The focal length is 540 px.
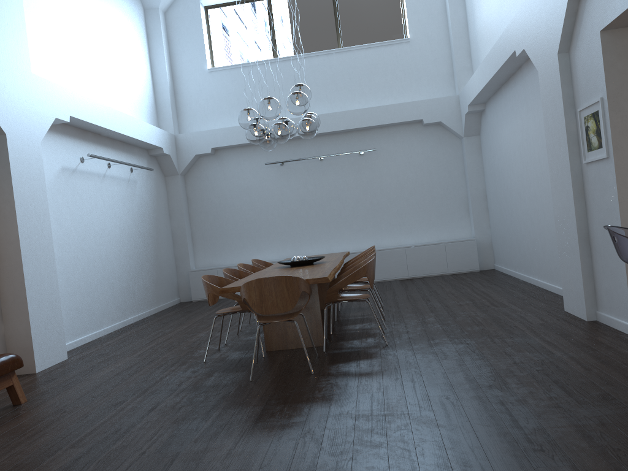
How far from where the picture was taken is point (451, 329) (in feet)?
18.0

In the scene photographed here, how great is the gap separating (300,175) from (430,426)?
825 cm

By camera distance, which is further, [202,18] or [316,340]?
[202,18]

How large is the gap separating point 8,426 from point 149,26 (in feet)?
29.3

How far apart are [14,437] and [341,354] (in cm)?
264

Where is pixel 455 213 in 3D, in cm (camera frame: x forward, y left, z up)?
(1064, -278, 43)

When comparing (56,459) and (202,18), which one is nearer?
(56,459)

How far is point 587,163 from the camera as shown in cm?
498

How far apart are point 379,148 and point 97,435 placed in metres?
8.26

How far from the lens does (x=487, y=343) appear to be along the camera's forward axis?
4757 millimetres

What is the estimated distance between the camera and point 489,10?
852 cm

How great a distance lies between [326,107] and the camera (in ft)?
35.6

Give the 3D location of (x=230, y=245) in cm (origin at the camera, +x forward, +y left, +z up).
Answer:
(1113, 171, -19)

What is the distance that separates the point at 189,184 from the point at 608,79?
27.5 ft

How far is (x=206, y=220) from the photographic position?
11.2 m

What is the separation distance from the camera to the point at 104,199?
8.32 metres

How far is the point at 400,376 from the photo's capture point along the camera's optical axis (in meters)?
4.10

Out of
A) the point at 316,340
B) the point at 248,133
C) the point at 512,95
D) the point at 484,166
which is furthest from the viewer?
the point at 484,166

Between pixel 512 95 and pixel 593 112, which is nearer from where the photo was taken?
pixel 593 112

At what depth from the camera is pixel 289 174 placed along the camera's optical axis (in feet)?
36.0

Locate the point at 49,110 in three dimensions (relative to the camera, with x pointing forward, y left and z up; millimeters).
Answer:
(6586, 3197, 1519)

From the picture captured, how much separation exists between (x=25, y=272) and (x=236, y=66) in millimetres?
6634

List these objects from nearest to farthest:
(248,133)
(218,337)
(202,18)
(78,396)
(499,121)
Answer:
(78,396), (248,133), (218,337), (499,121), (202,18)
